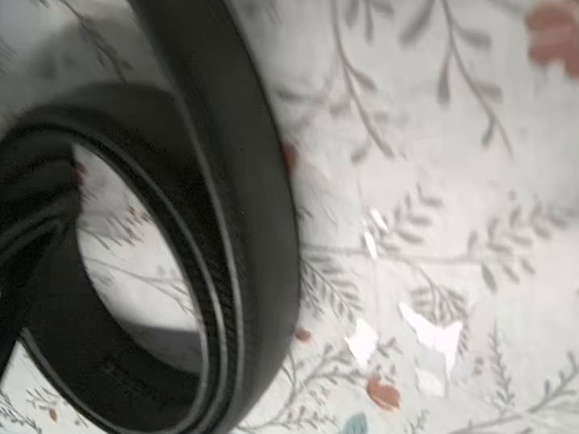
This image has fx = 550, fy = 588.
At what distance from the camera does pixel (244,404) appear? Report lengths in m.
Roughly 0.177 meters from the viewpoint.
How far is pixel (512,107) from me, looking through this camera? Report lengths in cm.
Pixel (512,107) sits about 12.9 centimeters away.
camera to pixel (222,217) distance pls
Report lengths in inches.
Close to 5.7 inches.
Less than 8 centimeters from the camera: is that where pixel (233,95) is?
no
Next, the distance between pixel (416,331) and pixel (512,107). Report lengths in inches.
Somewhere around 2.7 inches.
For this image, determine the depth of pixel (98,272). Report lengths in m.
The camera is 0.243 meters from pixel (98,272).
